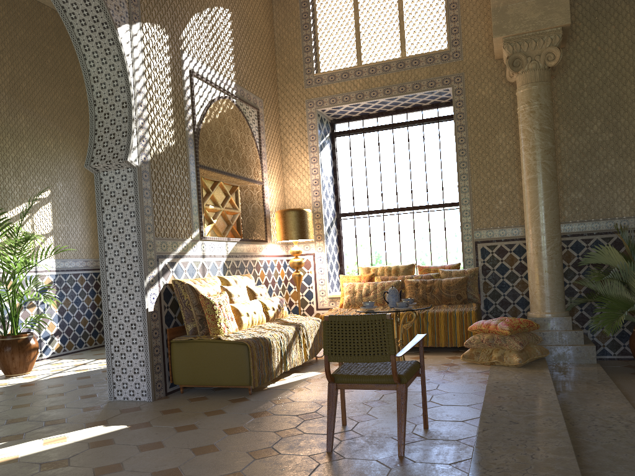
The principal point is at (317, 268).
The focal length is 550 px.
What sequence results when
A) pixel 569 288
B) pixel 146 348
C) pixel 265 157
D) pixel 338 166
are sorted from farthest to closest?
pixel 338 166
pixel 265 157
pixel 569 288
pixel 146 348

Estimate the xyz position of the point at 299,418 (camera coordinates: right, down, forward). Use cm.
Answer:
(-20, 164, 599)

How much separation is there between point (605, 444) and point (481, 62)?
776 centimetres

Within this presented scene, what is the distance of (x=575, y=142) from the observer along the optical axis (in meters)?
9.99

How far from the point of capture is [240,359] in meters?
7.19

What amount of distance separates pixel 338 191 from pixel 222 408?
275 inches

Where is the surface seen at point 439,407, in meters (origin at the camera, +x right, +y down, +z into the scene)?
(1.35, 1.54, 6.09)

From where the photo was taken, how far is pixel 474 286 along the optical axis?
10168 mm

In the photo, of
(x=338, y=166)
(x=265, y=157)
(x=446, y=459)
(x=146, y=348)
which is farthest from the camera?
(x=338, y=166)

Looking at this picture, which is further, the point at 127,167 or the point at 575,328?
the point at 575,328

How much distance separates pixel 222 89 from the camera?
955cm

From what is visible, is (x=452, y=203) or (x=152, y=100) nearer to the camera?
(x=152, y=100)

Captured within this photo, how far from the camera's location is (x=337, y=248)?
1247cm

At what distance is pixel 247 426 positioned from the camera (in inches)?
229

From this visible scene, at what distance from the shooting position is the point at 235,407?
6663 millimetres

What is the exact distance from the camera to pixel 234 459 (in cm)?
481

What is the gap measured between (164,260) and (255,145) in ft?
12.8

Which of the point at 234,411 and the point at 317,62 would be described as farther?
the point at 317,62

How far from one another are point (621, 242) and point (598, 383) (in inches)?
137

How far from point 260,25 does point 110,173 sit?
5.62 metres

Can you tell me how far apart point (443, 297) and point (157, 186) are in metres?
5.41

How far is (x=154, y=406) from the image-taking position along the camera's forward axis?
22.9 feet

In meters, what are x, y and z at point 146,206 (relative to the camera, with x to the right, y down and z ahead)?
(-2.30, -0.83, 7.39)
